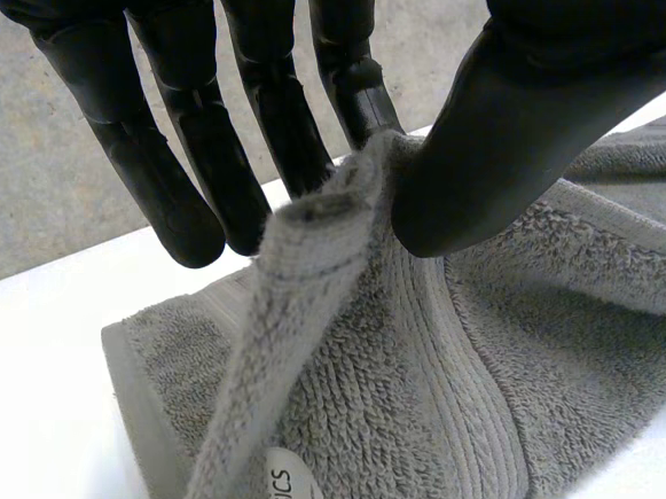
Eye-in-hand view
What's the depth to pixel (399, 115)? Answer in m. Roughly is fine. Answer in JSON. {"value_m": 0.77}
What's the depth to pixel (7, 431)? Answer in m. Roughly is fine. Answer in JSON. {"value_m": 0.31}
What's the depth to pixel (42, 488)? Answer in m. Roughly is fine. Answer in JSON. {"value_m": 0.27}
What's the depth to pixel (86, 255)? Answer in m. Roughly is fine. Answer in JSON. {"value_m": 0.55}
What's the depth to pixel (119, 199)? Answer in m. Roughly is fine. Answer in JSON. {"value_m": 0.57}
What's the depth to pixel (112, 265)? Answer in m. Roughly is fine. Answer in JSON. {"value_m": 0.51}
